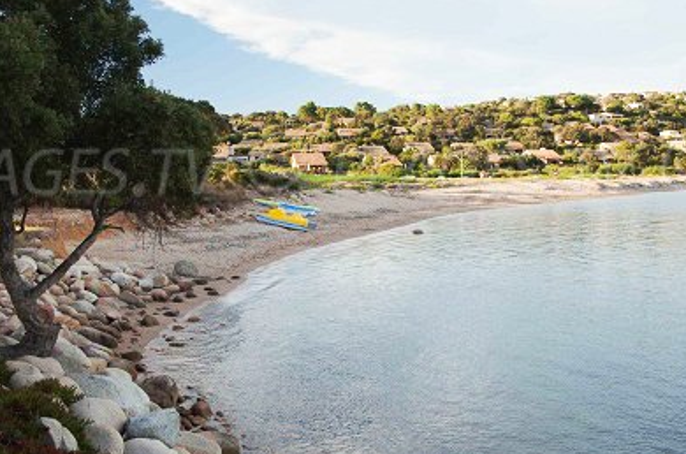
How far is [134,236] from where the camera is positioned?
35.0 meters

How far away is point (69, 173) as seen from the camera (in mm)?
13437

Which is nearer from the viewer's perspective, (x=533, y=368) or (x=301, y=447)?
(x=301, y=447)

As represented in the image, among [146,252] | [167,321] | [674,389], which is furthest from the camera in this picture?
[146,252]

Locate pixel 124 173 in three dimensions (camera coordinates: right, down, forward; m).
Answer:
(-4.37, -1.07, 13.39)

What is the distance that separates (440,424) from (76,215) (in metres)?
24.6

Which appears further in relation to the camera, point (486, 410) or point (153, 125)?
point (486, 410)

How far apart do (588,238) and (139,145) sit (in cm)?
4341

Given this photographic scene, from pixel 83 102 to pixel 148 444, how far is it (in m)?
7.19

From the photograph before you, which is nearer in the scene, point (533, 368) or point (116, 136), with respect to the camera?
point (116, 136)

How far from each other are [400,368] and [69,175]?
1069cm

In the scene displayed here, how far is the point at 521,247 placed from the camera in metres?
46.1

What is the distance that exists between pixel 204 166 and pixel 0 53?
493cm

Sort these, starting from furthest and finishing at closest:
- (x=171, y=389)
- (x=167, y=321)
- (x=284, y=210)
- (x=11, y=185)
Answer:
(x=284, y=210), (x=167, y=321), (x=171, y=389), (x=11, y=185)

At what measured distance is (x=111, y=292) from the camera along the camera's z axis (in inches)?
968

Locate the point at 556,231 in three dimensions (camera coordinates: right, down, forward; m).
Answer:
(17.08, 0.32, 54.72)

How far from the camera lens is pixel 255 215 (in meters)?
50.8

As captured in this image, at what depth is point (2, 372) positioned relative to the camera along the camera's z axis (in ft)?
35.4

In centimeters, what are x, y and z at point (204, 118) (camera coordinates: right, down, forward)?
(-283, -222, 1373)

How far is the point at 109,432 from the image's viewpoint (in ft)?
32.0

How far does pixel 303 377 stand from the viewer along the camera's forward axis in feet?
60.0

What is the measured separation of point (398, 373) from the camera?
19.1m

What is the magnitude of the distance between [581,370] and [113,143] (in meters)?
14.4
